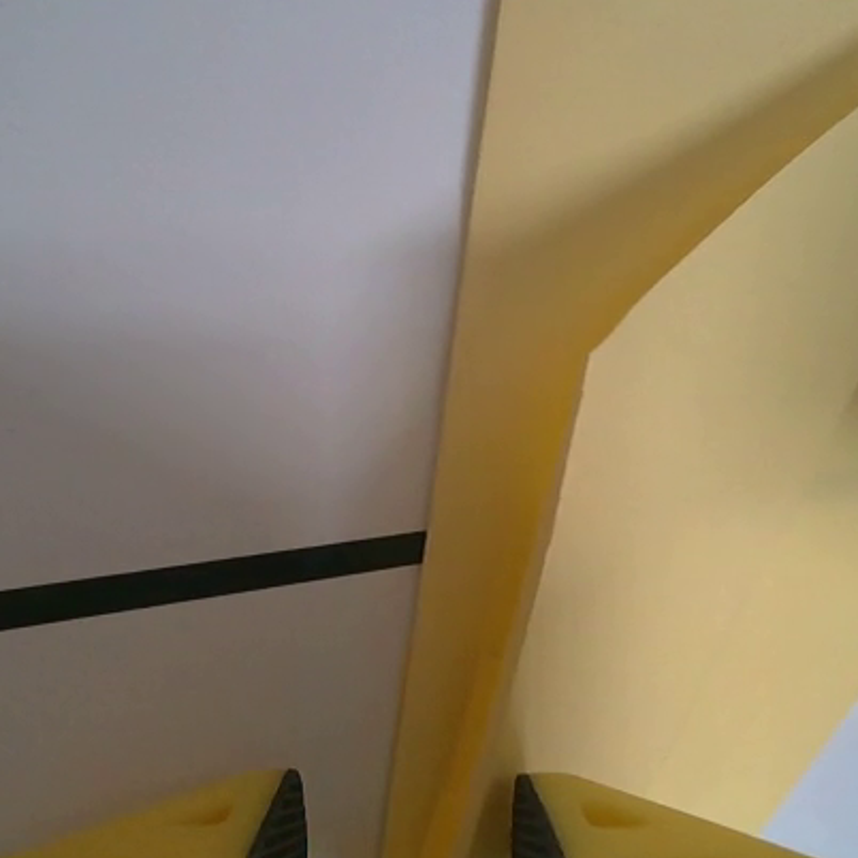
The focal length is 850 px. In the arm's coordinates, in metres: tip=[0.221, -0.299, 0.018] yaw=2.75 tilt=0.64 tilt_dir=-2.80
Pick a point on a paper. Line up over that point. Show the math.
Paper: at (722, 171)
Going straight down, the gripper lands at: (366, 777)
Gap right in the picture ≈ 0.057 m
Gap up in the picture ≈ 0.082 m
Picture right, in the arm's axes = (cos(yaw), sin(yaw)) = (cos(2.75), sin(2.75)) = (-0.924, 0.382)
Picture up, in the arm's axes = (-sin(yaw), cos(yaw)) = (-0.382, -0.924)
Move = gap right × picture right + gap up × picture up = 0.057 × (-0.924, 0.382) + 0.082 × (-0.382, -0.924) = (-0.084, -0.054) m
New position = tip + move = (0.221, -0.299) + (-0.084, -0.054) = (0.137, -0.353) m
Length of the move = √((-0.084)² + (-0.054)²) = 0.100 m
Lined up before moving (within 0.02 m)? 0.100 ≥ 0.02, so no
